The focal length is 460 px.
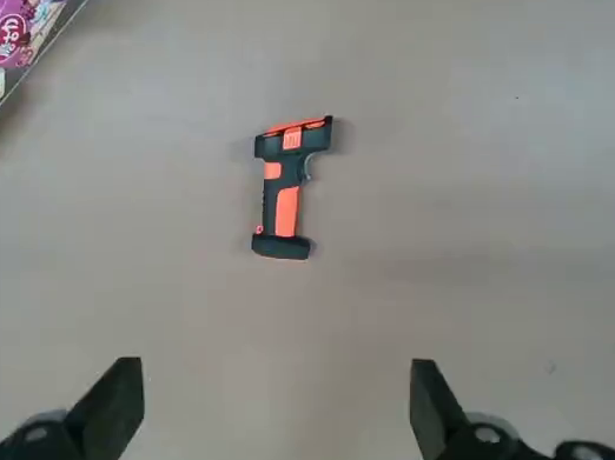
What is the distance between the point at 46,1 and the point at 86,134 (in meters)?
0.172

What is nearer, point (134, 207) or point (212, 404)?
point (134, 207)

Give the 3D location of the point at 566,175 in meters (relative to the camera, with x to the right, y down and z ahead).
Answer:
(0.349, -0.073, 0.615)

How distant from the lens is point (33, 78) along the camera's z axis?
0.612m

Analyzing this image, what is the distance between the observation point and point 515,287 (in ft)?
2.107

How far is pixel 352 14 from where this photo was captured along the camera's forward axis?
0.588 metres

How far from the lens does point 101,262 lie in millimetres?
657

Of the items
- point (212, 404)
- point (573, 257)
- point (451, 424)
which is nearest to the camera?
point (451, 424)

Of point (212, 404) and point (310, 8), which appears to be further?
point (212, 404)

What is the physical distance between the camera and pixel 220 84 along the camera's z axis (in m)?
0.609

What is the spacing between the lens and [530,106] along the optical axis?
23.63 inches

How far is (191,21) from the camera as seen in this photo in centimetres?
59.5

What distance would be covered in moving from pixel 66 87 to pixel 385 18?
1.445 ft

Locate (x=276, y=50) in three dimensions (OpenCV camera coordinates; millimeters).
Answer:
(-42, -239, 599)

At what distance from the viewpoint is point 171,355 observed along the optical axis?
68.0cm

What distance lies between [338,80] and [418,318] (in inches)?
13.72

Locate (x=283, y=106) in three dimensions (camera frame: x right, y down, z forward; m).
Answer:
(-0.033, -0.167, 0.612)

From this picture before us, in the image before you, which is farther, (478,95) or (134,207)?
(134,207)

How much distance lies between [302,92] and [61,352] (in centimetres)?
52.3

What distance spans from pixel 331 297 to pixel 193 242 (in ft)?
0.691

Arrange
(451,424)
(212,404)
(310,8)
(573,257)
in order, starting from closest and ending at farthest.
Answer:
1. (451,424)
2. (310,8)
3. (573,257)
4. (212,404)

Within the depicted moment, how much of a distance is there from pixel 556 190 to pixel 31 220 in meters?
0.737

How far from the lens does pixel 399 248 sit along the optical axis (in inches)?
25.18
